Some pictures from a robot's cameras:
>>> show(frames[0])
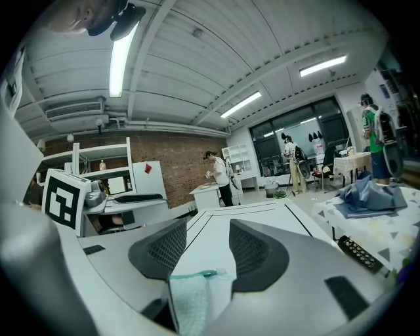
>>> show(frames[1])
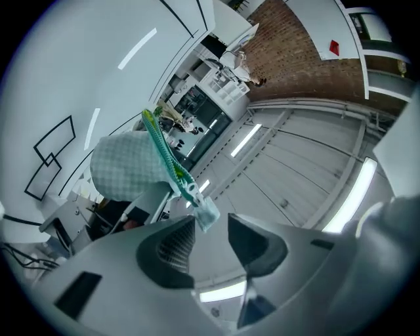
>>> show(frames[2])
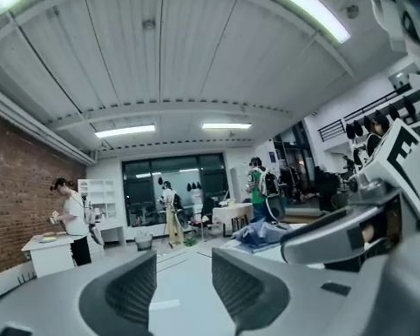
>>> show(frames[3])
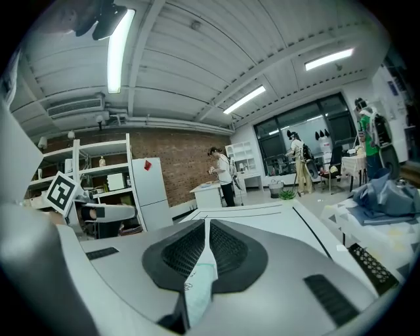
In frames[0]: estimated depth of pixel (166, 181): 249 cm
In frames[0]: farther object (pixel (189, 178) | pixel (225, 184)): pixel (189, 178)
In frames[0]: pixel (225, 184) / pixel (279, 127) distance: 307 cm
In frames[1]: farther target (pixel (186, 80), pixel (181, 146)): pixel (181, 146)
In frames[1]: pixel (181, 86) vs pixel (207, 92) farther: pixel (207, 92)
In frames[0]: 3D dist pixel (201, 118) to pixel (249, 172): 256 cm
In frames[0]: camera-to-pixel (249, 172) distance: 356 cm
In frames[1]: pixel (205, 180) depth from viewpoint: 385 cm
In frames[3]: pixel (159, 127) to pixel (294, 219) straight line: 307 cm
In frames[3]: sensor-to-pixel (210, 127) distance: 314 cm
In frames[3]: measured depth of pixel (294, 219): 27 cm
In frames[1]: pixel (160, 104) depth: 227 cm
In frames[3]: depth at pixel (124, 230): 108 cm
